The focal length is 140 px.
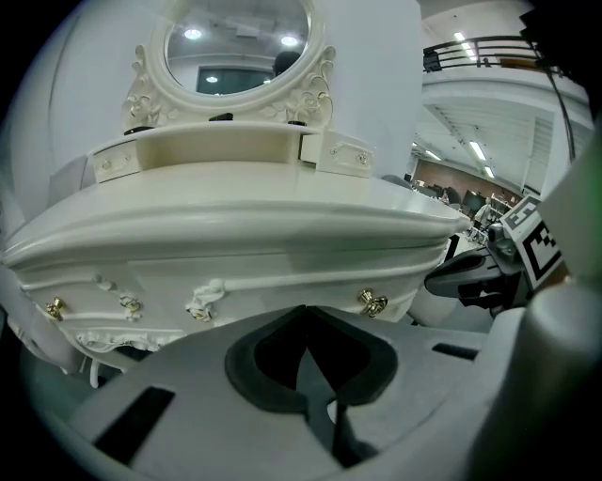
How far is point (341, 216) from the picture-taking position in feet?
0.254

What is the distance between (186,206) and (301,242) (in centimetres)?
6.1

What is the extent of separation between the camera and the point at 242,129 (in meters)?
0.249

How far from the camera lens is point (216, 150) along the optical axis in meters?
0.295

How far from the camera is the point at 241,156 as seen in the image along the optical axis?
322 millimetres

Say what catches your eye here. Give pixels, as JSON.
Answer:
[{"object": "oval mirror", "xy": [235, 42]}]

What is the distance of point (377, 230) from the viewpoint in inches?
3.37

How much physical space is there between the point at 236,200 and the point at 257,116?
1.369 feet

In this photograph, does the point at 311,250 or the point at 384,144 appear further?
the point at 384,144

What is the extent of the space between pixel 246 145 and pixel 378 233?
36.3cm

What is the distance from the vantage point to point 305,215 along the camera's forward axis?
0.071 meters

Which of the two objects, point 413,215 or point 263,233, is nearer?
point 263,233

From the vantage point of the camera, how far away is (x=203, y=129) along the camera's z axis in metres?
0.220

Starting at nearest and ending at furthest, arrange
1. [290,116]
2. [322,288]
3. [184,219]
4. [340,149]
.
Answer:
[184,219] < [322,288] < [340,149] < [290,116]

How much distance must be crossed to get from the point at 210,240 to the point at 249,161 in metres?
0.344

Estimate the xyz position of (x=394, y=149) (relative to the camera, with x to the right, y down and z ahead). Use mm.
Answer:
(421, -407, 526)

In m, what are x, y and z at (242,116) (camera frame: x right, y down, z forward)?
(-0.166, -0.330, 0.299)

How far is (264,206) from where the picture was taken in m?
0.067
